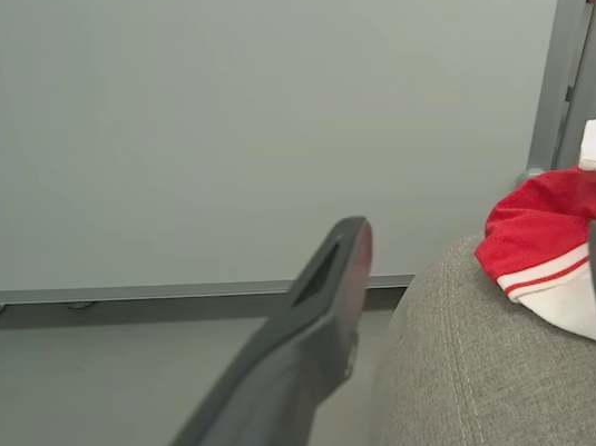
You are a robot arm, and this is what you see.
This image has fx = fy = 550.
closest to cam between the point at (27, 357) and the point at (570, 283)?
the point at (570, 283)
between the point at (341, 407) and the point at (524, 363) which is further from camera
the point at (341, 407)
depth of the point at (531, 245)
29.2 cm
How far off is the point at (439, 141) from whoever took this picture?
58.9 cm
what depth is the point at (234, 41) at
54.5 cm
